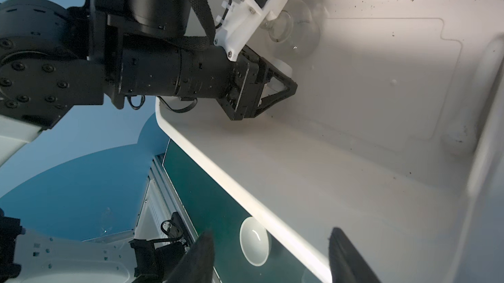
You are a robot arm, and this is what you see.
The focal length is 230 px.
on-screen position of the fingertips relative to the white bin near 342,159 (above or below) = below
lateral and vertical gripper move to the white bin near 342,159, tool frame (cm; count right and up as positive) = [9.6, -8.7]
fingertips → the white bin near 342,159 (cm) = 20.8
